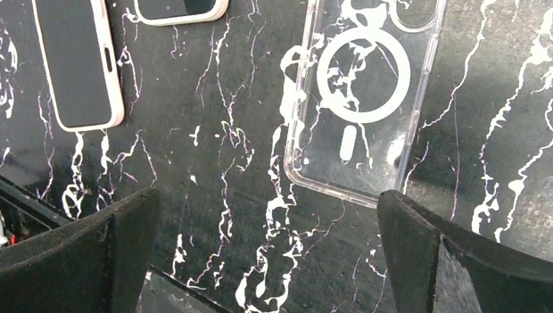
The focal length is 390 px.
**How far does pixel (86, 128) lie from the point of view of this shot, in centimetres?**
33.2 centimeters or so.

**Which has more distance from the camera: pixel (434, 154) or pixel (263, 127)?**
Farther: pixel (263, 127)

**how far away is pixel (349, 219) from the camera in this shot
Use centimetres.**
Close to 25.3 centimeters.

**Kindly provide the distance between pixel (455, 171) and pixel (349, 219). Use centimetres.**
Around 7.3 centimeters, point to point.

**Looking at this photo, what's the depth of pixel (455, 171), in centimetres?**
Depth: 21.7 centimeters.

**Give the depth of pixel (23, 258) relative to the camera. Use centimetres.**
It's 8.2 centimeters away.

